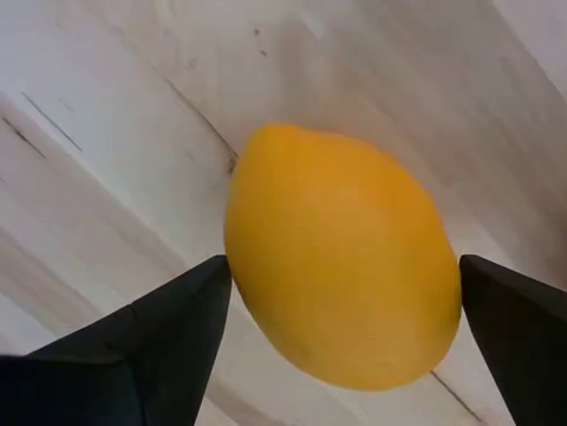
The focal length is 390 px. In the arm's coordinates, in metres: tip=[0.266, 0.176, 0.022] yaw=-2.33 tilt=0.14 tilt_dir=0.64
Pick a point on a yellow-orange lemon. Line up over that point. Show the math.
Yellow-orange lemon: at (344, 256)
Where the gripper would land: (356, 275)
Offset right in the image ≈ -0.002 m
Offset up in the image ≈ 0.014 m
Image right, in the arm's axes = (cos(yaw), sin(yaw)) = (cos(-2.33), sin(-2.33)) = (-0.688, -0.725)
Image up, in the arm's axes = (-sin(yaw), cos(yaw)) = (0.725, -0.688)
Move = offset right × image right + offset up × image up = -0.002 × (-0.688, -0.725) + 0.014 × (0.725, -0.688) = (0.012, -0.008) m
Goal = tip + move = (0.266, 0.176) + (0.012, -0.008) = (0.278, 0.168) m
Distance to move = √(0.012² + (-0.008)²) = 0.014 m
Lined up before the move (within 0.02 m)? 0.014 < 0.02, so yes
